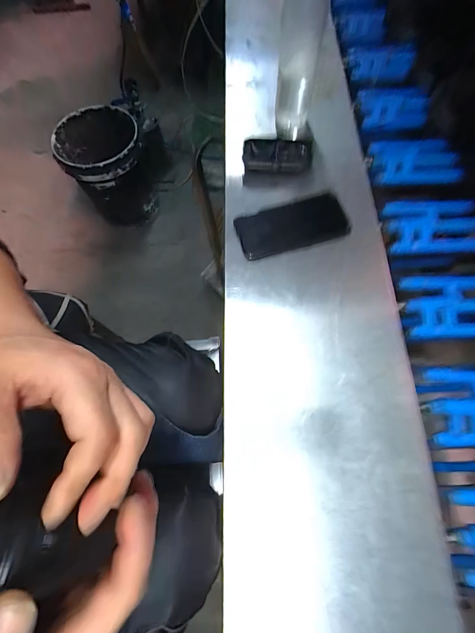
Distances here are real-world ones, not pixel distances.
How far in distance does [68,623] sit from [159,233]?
4.324 feet

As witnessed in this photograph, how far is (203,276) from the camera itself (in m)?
1.19

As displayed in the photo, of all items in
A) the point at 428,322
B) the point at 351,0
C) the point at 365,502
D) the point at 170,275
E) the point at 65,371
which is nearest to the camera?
the point at 65,371

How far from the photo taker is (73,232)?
131.8cm

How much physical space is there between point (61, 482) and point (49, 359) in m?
0.06

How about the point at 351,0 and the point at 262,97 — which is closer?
the point at 262,97

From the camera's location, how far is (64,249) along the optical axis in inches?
50.91

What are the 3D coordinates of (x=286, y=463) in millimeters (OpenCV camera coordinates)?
(58, 174, 335)

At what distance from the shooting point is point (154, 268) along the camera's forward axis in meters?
1.28

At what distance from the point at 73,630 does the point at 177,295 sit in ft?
3.74

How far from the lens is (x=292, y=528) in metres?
0.30

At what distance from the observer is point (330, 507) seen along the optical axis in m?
0.31

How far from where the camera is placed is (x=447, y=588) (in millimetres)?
278

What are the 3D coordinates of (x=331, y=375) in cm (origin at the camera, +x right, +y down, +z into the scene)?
(11.8, 7.4, 35.6)

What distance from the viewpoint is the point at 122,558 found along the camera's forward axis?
15.8 cm

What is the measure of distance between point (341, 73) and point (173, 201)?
0.88m

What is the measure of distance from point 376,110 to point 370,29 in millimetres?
276

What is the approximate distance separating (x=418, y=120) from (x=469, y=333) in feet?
1.51

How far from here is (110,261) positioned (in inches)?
51.37

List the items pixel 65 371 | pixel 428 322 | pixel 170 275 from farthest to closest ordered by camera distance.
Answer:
pixel 170 275 → pixel 428 322 → pixel 65 371

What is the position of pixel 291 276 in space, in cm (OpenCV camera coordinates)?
(7.6, -5.6, 39.7)

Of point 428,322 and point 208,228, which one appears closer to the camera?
point 428,322

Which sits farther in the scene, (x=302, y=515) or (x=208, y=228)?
(x=208, y=228)
